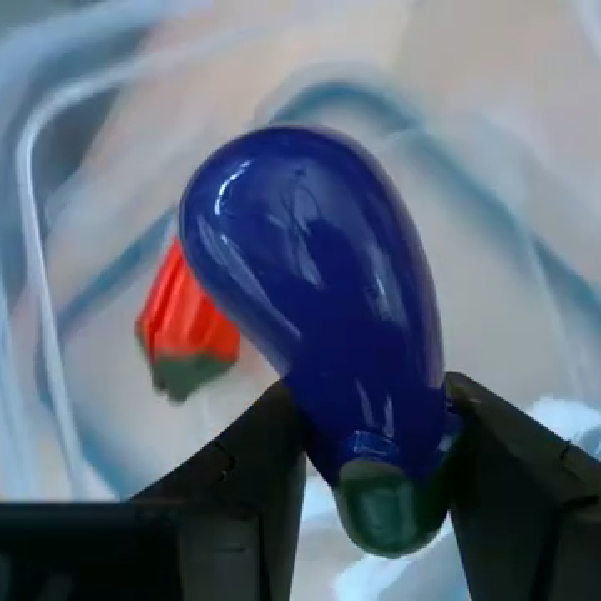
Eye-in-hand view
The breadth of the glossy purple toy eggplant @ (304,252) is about 2.8 cm.
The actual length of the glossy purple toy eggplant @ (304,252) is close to 6.4 cm.
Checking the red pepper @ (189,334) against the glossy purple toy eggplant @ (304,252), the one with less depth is the glossy purple toy eggplant.
